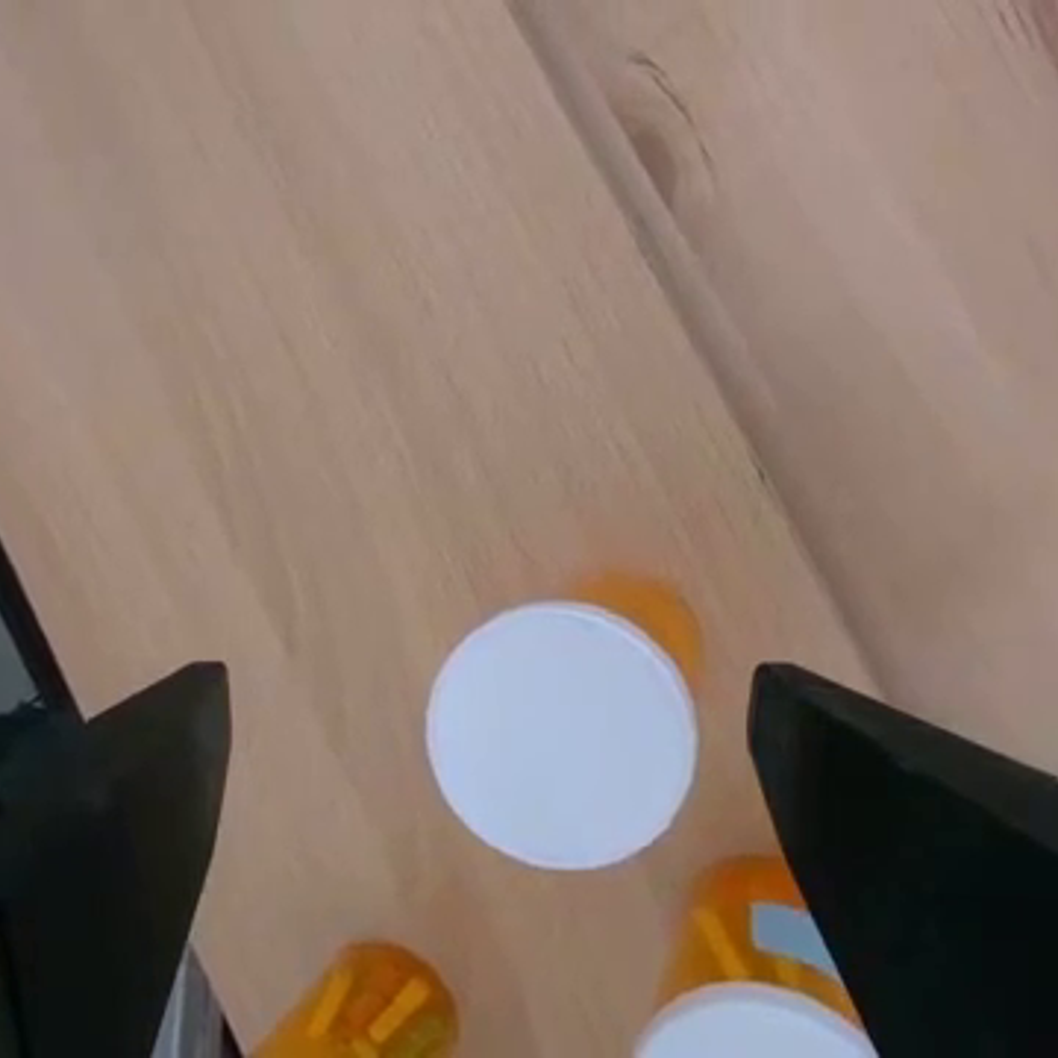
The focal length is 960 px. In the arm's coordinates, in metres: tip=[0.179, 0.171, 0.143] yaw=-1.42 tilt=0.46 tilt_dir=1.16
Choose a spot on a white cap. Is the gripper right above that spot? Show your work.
White cap: pixel (565, 724)
Where the gripper would land: (592, 618)
Gap right in the image: about -0.004 m
Gap up in the image: about -0.018 m
Image right, in the arm's axes = (cos(yaw), sin(yaw)) = (cos(-1.42), sin(-1.42)) = (0.150, -0.989)
Image up, in the arm's axes = (-sin(yaw), cos(yaw)) = (0.989, 0.150)
Move = gap right * image right + gap up * image up = -0.004 * (0.150, -0.989) + (-0.018) * (0.989, 0.150) = (-0.018, 0.001) m
Target = tip + move = (0.179, 0.171) + (-0.018, 0.001) = (0.161, 0.172) m
Length of the move = sqrt((-0.018)^2 + 0.001^2) = 0.018 m
Lined up (within 0.02 m)? 0.018 < 0.02, so yes
